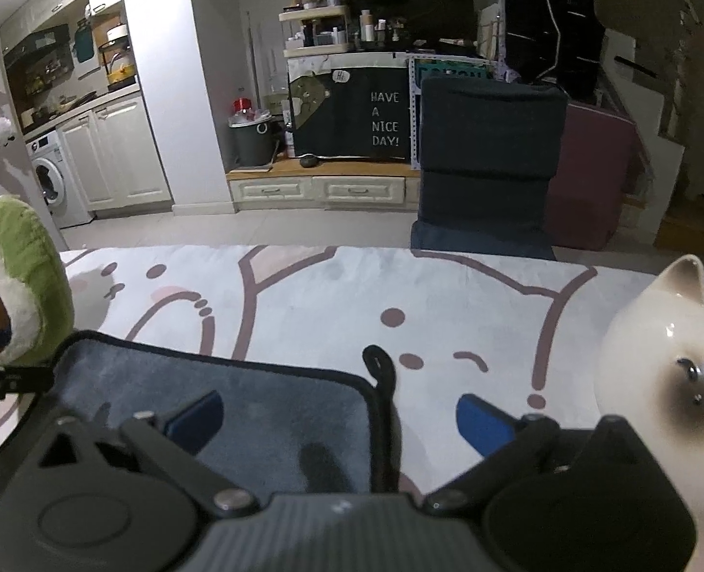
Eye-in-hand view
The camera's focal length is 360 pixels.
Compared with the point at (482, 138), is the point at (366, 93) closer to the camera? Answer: No.
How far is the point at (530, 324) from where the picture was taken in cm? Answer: Depth: 28 centimetres.
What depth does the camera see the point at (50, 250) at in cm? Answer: Maybe 26 centimetres.
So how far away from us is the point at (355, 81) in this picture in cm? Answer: Somewhere near 161 centimetres.
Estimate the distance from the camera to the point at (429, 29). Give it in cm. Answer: Around 161 centimetres.
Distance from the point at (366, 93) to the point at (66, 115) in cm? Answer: Close to 205 centimetres.
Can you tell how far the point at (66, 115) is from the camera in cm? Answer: I'd say 171 centimetres.
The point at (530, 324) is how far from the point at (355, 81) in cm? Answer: It's about 170 centimetres.
